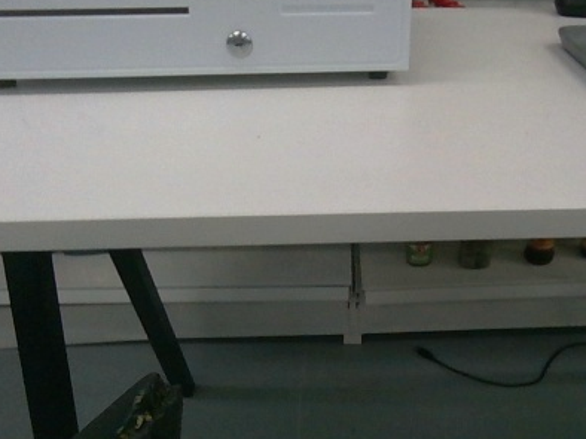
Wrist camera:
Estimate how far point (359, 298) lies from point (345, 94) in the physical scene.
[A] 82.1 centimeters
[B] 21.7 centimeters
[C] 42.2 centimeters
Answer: [A]
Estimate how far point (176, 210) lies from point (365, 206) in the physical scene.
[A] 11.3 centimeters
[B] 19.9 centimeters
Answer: [A]
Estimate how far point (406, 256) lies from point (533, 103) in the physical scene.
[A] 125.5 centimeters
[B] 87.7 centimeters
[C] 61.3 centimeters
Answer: [B]
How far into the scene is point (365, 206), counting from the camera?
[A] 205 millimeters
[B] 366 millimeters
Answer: [B]
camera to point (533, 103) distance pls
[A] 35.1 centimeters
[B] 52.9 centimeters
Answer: [B]
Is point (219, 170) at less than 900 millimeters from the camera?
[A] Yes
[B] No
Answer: [A]
